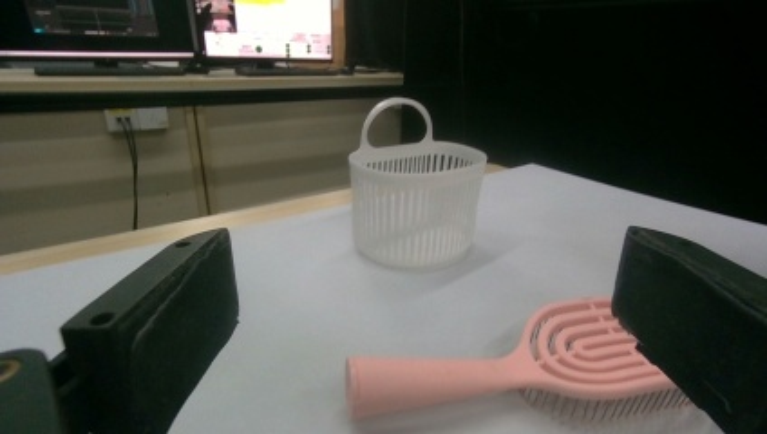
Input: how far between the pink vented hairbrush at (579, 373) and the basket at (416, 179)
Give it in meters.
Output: 0.173 m
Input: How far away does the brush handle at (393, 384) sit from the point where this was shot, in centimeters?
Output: 19.6 cm
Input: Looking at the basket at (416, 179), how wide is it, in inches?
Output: 4.6 in
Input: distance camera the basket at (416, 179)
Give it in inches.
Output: 12.4 in
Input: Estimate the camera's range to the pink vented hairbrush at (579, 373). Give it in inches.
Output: 8.4 in
